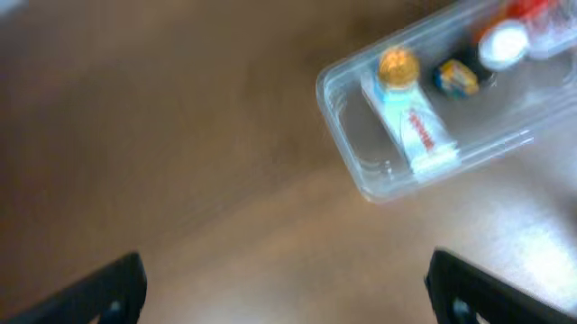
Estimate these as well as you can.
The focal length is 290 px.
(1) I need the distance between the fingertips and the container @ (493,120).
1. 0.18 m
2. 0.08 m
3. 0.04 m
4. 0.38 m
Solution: 4
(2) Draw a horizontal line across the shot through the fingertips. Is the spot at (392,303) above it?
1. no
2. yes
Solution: 1
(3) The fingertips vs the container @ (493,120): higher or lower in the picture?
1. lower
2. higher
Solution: 1
